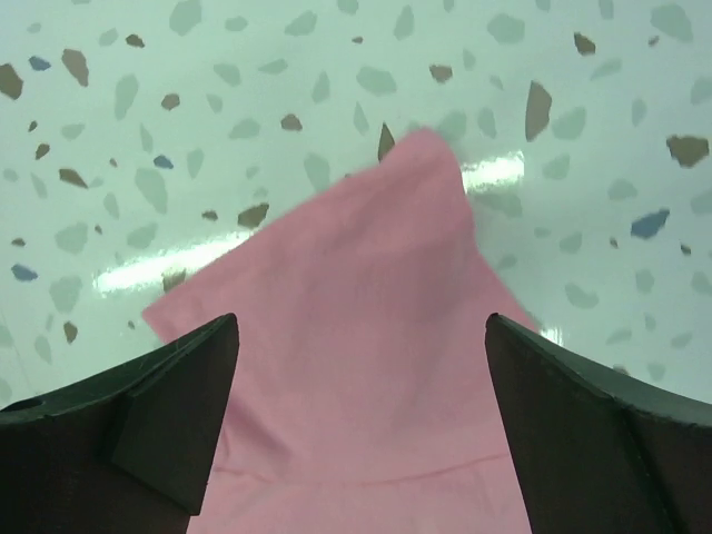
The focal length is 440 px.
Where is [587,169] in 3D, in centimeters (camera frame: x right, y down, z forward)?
(11.0, -5.1, 21.4)

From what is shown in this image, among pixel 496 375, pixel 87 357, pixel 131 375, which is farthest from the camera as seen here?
pixel 87 357

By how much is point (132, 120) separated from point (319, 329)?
5.91 inches

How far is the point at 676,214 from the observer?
0.213 m

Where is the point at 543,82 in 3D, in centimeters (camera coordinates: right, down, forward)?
(8.7, -9.3, 21.0)

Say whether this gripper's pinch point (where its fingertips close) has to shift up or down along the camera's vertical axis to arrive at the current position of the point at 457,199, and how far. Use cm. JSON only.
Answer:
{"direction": "up", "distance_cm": 5.6}

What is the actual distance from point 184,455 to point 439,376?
0.157 metres

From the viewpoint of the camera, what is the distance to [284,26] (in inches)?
8.56

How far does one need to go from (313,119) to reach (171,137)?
0.077m

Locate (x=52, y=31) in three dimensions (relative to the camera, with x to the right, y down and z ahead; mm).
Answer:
(-165, -128, 228)

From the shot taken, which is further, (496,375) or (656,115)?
(656,115)

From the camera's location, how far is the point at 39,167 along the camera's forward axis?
0.240m

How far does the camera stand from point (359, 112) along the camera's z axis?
220 mm

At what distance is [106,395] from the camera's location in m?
0.079

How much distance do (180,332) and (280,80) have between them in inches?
5.79

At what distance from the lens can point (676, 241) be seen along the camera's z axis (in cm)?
21.5

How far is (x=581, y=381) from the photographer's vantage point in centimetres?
8.8

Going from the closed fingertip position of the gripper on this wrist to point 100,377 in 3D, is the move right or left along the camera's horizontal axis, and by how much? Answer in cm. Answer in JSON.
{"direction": "left", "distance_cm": 5.4}

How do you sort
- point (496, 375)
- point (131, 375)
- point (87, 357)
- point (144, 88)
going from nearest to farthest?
1. point (131, 375)
2. point (496, 375)
3. point (144, 88)
4. point (87, 357)

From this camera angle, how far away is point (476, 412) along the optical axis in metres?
0.237

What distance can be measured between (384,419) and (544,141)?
0.168m

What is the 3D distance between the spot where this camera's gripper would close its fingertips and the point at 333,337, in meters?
0.092

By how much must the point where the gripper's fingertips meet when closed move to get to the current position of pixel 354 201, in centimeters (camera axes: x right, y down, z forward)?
(-0.4, -5.5, 7.8)

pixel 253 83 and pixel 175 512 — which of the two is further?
pixel 253 83

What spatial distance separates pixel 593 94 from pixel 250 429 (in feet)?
0.830

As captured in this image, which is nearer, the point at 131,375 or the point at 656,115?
the point at 131,375

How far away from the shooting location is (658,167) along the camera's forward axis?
0.692 ft
